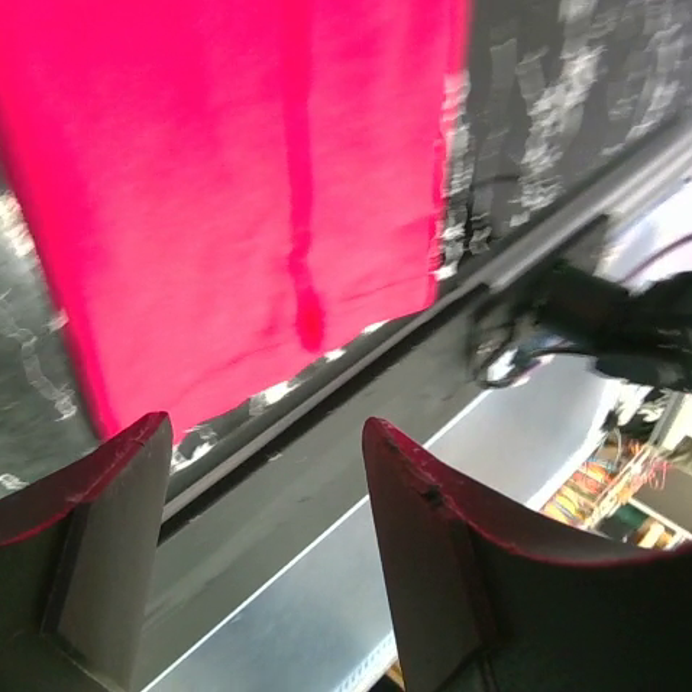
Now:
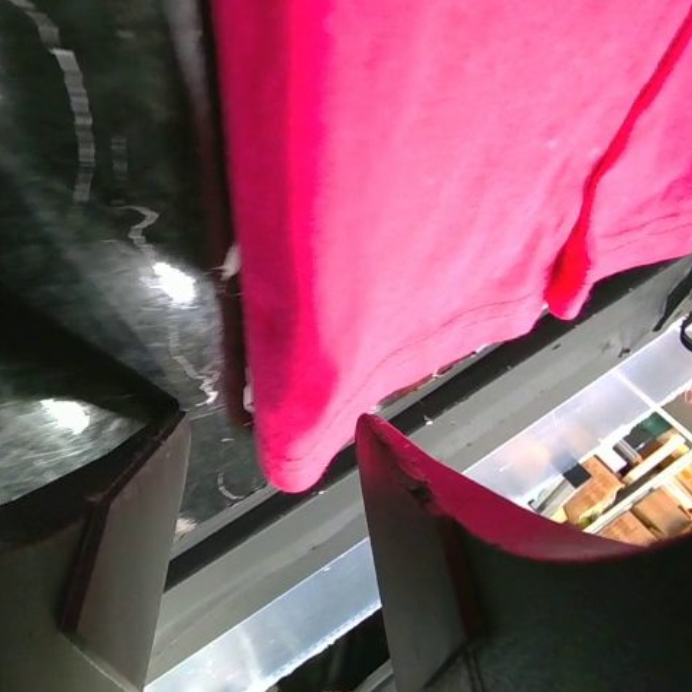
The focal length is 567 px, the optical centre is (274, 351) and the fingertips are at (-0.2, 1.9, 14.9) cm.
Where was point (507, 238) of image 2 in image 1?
[251, 303]
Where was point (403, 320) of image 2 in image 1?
[192, 360]
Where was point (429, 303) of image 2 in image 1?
[209, 348]
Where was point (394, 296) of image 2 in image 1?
[175, 343]
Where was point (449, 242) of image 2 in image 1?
[203, 307]
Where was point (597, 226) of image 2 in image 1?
[326, 294]
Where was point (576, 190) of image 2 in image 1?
[284, 271]
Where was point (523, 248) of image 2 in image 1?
[269, 309]
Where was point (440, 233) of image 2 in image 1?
[193, 301]
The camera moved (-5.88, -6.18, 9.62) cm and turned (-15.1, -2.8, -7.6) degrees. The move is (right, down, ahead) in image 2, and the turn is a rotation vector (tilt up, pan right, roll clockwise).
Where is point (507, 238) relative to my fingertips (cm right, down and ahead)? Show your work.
Match in image 1: (251, 303)
Lens distortion: small
Corrected for the turn = (251, 303) rotated by (15.1, 2.8, 7.6) degrees = (296, 145)
Parallax in x = 296 - 507 = -211 px
Pixels from centre = 296 - 274 = 22 px
Depth = (focal length * move right - pixels from centre * move ahead) / parallax = (567 * (-5.88) - 22 * 9.62) / (-211) = (-3333.96 - 211.64) / (-211) = -3545.6 / (-211) = 16.8 cm
Right of the camera = (x - centre x) * depth / focal length = (507 - 274) * 16.8 / 567 = 6.9 cm
Down from the camera = (y - centre y) * depth / focal length = (238 - 351) * 16.8 / 567 = -3.3 cm
Offset = (right, down, depth) - fingertips = (6.9, -3.3, 16.8) - (-0.2, 1.9, 14.9) = (7.1, -5.2, 1.9) cm
If I closed now, would that point be between the fingertips? no
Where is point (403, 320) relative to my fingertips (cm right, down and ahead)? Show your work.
Match in image 1: (192, 360)
Lens distortion: small
Corrected for the turn = (192, 360) rotated by (15.1, 2.8, 7.6) degrees = (228, 199)
Parallax in x = 228 - 403 = -175 px
Pixels from centre = 228 - 274 = -46 px
Depth = (focal length * move right - pixels from centre * move ahead) / parallax = (567 * (-5.88) - (-46) * 9.62) / (-175) = (-3333.96 - (-442.52)) / (-175) = -2891.44 / (-175) = 16.5 cm
Right of the camera = (x - centre x) * depth / focal length = (403 - 274) * 16.5 / 567 = 3.8 cm
Down from the camera = (y - centre y) * depth / focal length = (320 - 351) * 16.5 / 567 = -0.9 cm
Offset = (right, down, depth) - fingertips = (3.8, -0.9, 16.5) - (-0.2, 1.9, 14.9) = (4.0, -2.8, 1.6) cm
If I closed now, would that point be between the fingertips? no
